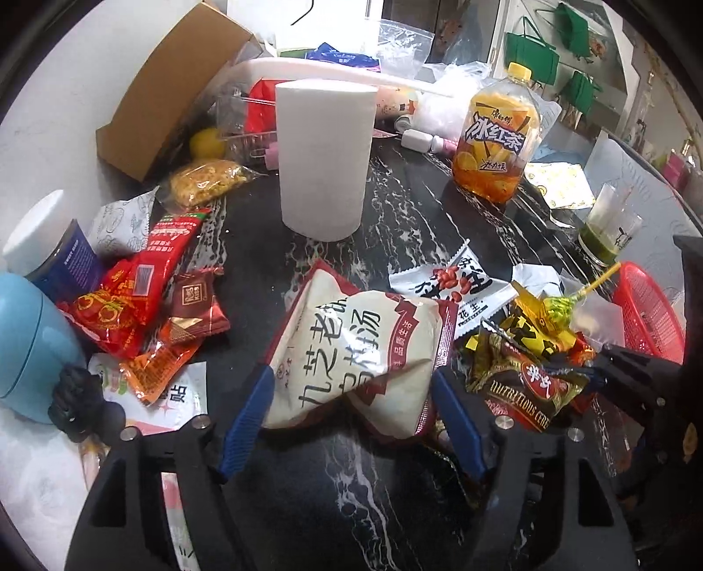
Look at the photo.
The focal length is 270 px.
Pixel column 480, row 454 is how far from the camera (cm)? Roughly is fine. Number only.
6

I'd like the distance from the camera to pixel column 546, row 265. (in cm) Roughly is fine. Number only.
25

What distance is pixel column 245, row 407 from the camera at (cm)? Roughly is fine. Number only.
8

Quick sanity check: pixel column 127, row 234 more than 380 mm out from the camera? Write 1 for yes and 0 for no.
0

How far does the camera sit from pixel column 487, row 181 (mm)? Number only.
294

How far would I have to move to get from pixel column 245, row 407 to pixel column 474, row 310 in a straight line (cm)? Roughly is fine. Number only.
15

